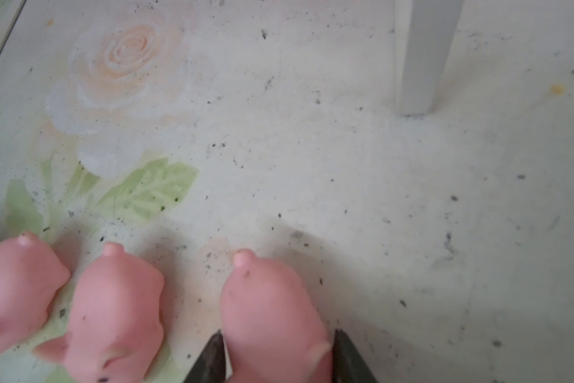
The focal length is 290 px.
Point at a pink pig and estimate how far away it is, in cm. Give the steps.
Location: (275, 336)
Endpoints: (224, 337), (329, 339)
Size in the image = sqrt((329 - 224)**2 + (339 - 337)**2) = 105 px
Physical size ~ 3.2 cm
Depth = focal length * physical size / size in the image = 290 * 3.2 / 105 = 8.8 cm
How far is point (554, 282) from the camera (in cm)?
9.0
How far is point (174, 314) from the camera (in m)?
0.119
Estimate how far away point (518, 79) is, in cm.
11.3
